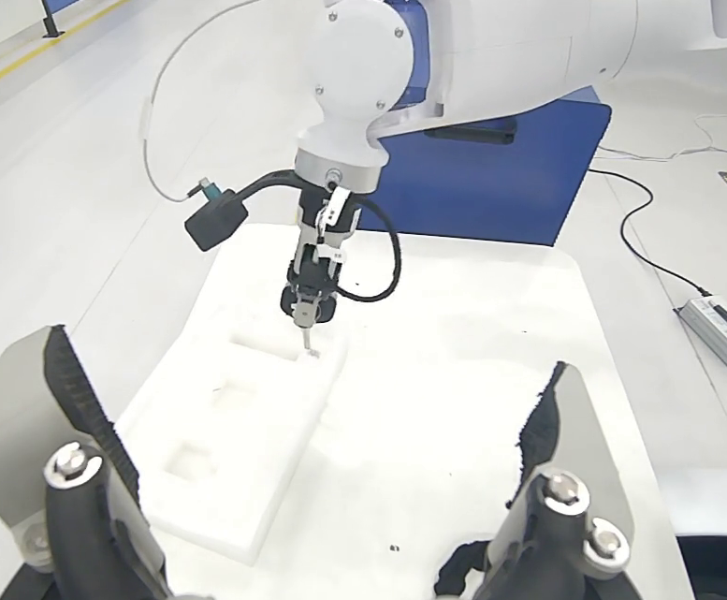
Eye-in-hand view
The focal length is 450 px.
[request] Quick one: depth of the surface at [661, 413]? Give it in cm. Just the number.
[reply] 130
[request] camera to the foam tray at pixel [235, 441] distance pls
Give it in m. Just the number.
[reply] 0.46
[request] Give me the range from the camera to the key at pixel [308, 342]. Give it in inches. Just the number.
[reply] 22
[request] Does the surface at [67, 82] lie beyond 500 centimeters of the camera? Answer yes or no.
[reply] no
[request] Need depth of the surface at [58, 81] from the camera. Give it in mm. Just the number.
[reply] 2881
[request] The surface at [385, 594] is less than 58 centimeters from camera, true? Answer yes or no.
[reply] yes
